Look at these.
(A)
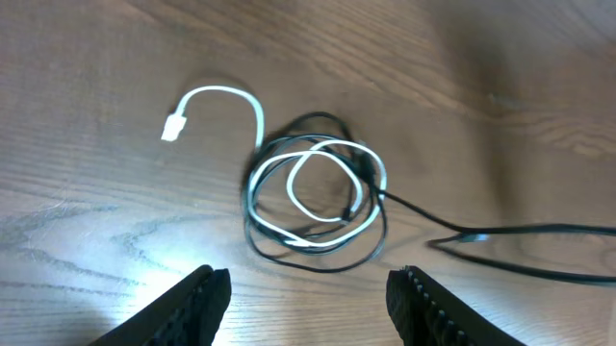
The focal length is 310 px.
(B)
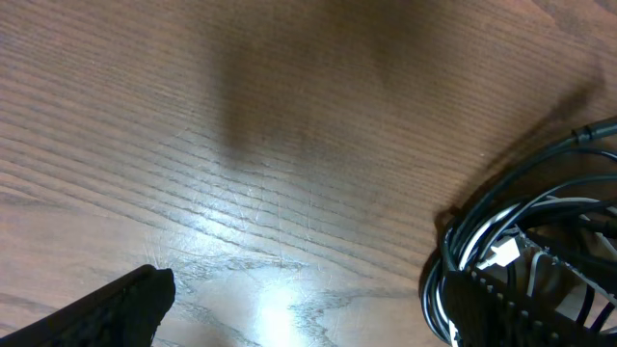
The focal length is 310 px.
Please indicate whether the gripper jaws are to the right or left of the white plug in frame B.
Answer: left
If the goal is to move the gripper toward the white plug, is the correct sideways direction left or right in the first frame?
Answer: left
